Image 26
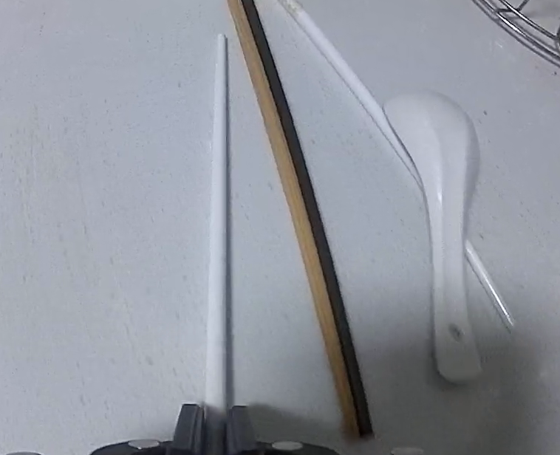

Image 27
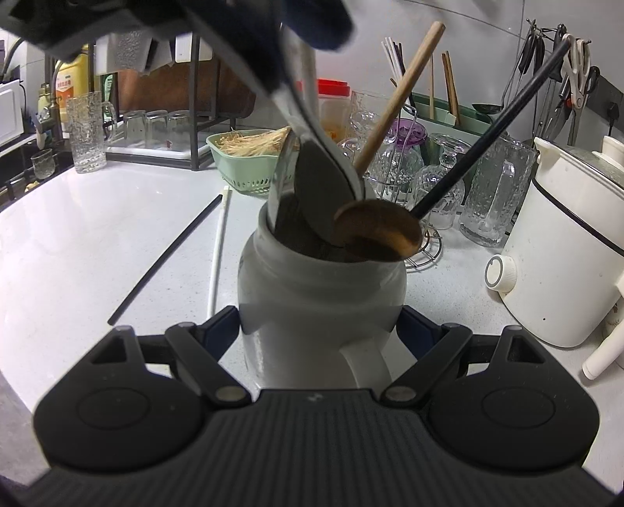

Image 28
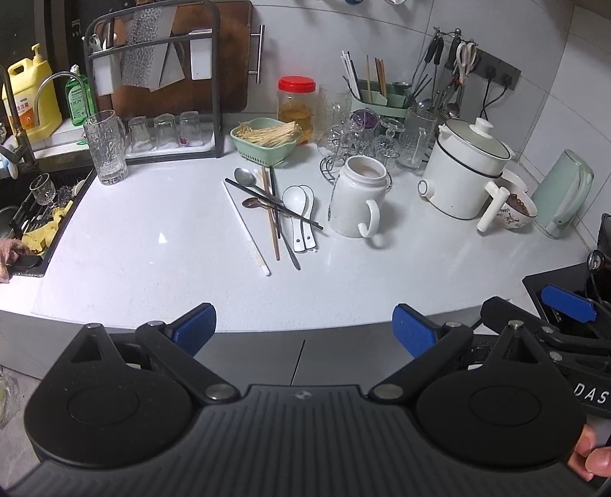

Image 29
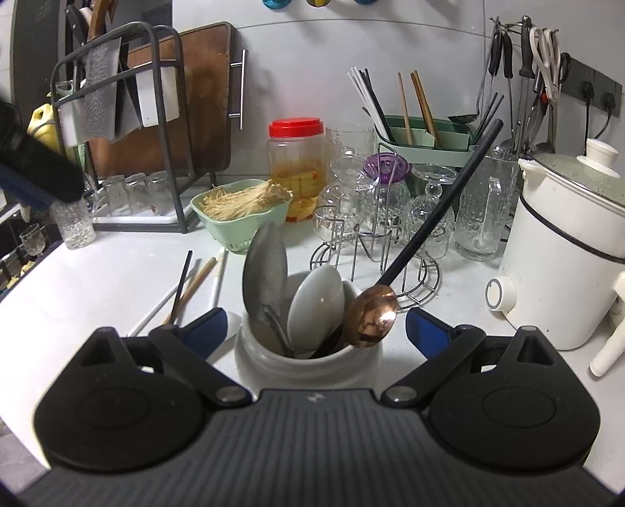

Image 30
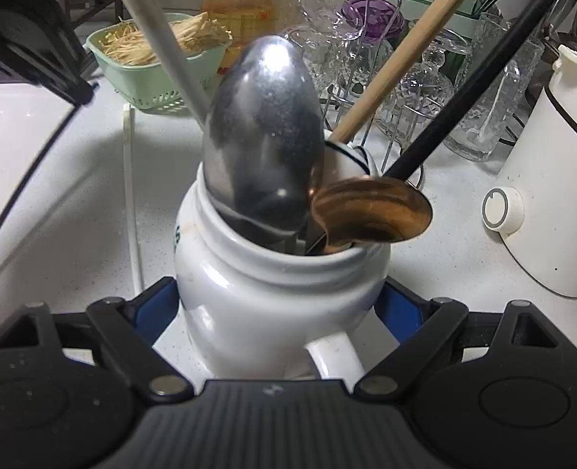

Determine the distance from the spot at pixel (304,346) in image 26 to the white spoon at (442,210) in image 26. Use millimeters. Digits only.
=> 79
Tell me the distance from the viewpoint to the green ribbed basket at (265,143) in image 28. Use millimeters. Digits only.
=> 605
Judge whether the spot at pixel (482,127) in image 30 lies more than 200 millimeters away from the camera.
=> Yep
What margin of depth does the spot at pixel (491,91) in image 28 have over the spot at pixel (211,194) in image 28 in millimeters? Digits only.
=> 164
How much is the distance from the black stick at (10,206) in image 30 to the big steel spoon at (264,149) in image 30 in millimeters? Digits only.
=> 267
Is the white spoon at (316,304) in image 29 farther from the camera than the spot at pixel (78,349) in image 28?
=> Yep
